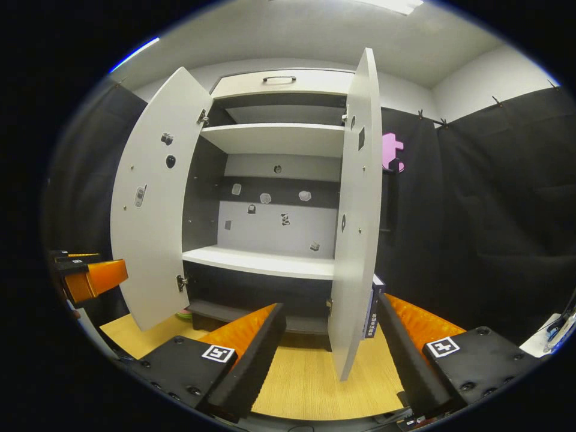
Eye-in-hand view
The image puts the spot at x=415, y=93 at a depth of 1.320 m.
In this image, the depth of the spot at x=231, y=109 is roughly 0.616 m.
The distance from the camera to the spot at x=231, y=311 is 0.543 m.
